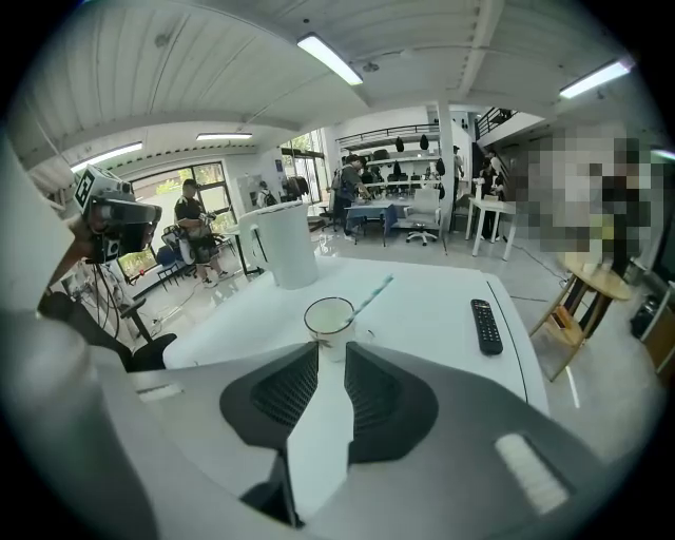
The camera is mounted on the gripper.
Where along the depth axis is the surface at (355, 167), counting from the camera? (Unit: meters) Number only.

2.50

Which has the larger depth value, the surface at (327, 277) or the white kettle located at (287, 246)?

surface at (327, 277)

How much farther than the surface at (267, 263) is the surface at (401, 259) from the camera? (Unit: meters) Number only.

1.67

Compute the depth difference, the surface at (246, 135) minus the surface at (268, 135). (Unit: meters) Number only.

-1.03

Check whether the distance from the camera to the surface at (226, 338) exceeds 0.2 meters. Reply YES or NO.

YES

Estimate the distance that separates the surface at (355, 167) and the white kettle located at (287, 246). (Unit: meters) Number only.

2.72

